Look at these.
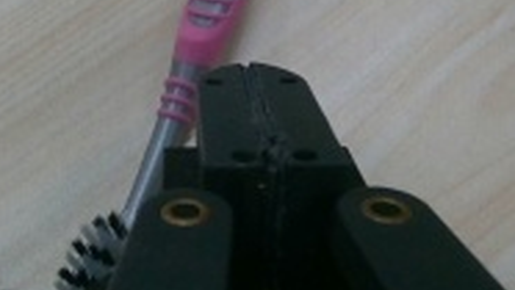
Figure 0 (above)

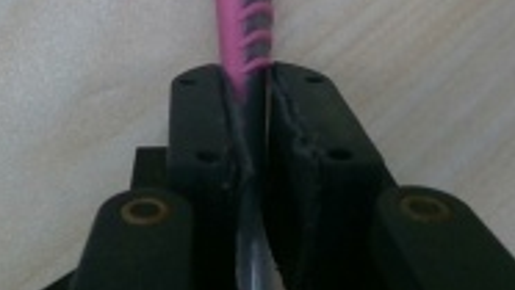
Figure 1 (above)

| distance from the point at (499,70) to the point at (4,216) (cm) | 10 |
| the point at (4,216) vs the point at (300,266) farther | point at (4,216) |
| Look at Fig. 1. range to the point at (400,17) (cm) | 11 |
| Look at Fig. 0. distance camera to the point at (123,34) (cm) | 15 |
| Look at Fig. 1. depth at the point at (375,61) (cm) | 12 |
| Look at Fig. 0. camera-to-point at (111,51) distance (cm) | 15 |
